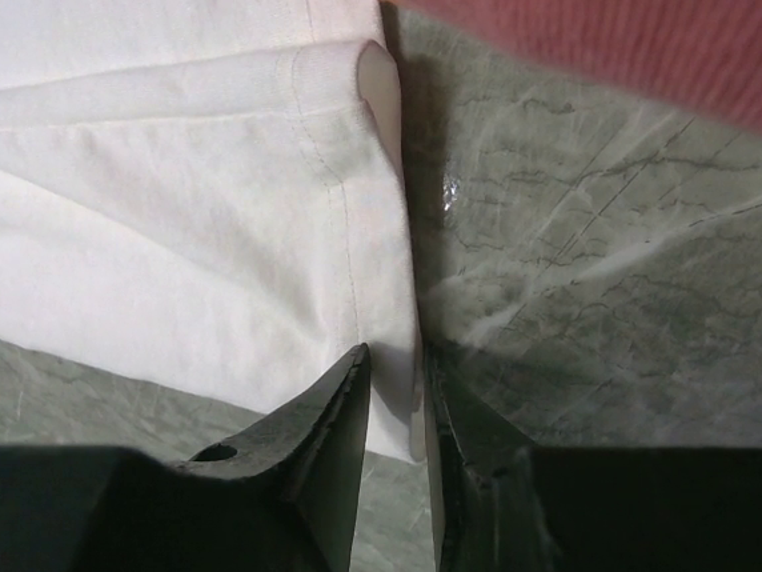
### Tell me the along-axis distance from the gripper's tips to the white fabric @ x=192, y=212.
1.7in.

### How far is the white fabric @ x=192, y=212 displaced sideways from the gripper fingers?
Left: 2.6in.

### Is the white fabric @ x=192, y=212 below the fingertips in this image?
No.

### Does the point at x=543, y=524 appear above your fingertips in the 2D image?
No.

